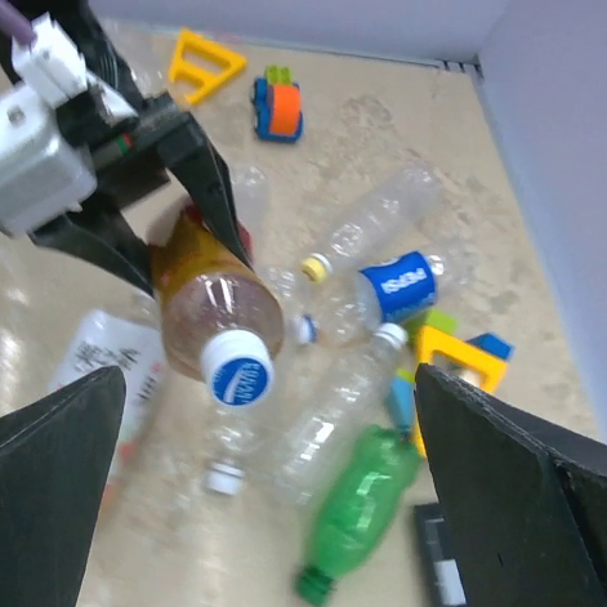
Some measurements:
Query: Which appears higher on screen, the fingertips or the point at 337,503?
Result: the fingertips
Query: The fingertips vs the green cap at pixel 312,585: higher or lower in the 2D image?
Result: higher
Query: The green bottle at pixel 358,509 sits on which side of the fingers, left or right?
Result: right
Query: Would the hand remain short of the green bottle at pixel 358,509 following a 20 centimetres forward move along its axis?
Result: no
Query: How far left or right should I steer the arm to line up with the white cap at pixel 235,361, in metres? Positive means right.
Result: -0.014
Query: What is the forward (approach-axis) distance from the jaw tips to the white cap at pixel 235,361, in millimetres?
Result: 38
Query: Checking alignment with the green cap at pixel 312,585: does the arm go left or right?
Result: right
